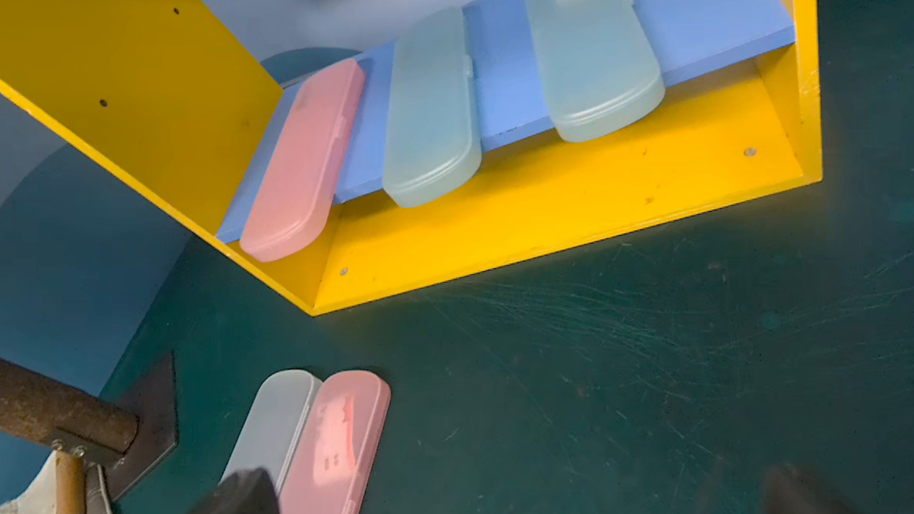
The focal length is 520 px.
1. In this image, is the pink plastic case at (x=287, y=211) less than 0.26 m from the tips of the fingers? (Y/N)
N
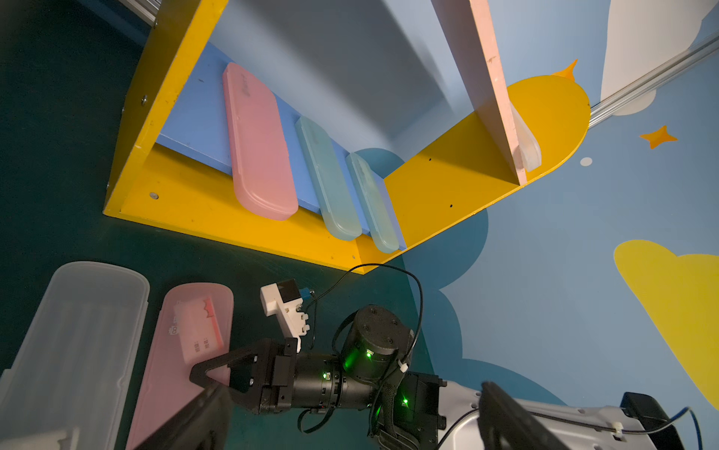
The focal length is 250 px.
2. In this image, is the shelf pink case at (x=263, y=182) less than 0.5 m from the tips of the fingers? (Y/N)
Y
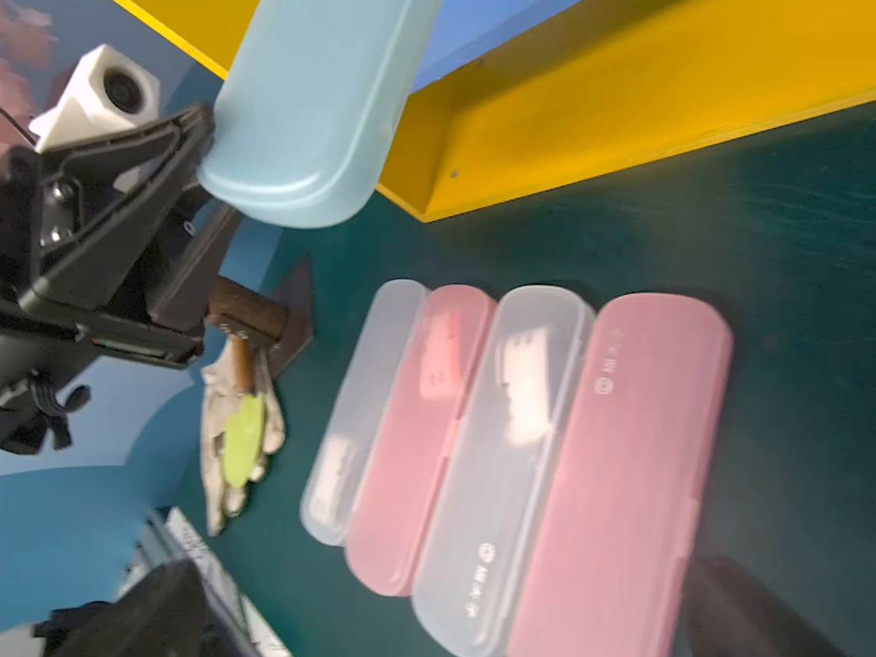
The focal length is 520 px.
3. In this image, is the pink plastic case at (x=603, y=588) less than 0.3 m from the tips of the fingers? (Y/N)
Y
